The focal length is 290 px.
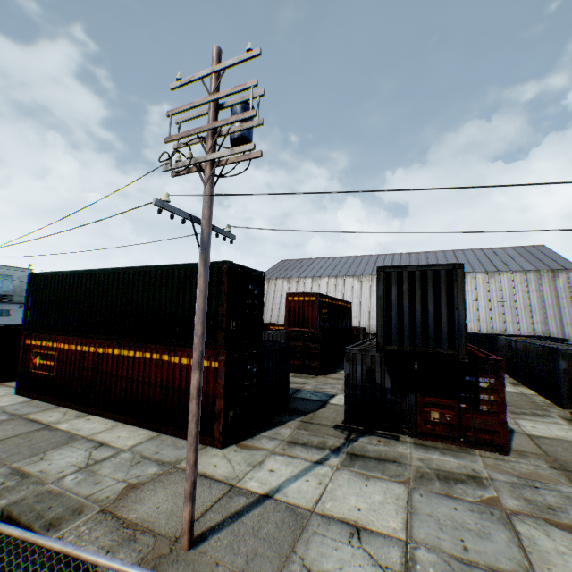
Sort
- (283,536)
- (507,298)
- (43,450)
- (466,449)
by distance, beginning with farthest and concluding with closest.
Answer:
(507,298), (466,449), (43,450), (283,536)

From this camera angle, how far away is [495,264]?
4250cm

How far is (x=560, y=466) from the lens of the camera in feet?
27.9

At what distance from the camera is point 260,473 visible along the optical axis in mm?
7672

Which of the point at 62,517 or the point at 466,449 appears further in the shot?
the point at 466,449

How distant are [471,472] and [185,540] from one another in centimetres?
764

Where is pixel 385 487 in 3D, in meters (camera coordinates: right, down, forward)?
(2.51, 5.07, 7.20)

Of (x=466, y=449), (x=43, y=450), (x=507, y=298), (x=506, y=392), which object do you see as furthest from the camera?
(x=507, y=298)

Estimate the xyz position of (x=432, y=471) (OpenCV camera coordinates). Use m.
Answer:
(4.10, 5.21, 8.03)

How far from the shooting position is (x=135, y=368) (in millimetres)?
10906

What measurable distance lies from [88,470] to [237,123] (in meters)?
9.40

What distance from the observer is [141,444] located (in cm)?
911

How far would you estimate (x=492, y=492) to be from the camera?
23.4 ft

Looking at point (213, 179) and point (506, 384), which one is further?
point (506, 384)

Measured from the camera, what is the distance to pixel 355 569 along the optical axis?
4812 mm

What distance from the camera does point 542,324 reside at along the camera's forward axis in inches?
1428

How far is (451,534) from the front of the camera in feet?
18.6

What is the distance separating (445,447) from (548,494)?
2757 millimetres

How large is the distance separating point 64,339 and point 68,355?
77 centimetres

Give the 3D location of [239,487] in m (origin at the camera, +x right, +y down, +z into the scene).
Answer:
(-1.13, 4.94, 7.01)

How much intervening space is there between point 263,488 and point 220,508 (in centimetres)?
116

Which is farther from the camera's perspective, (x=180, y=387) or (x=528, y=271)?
(x=528, y=271)

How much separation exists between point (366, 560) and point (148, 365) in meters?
8.82
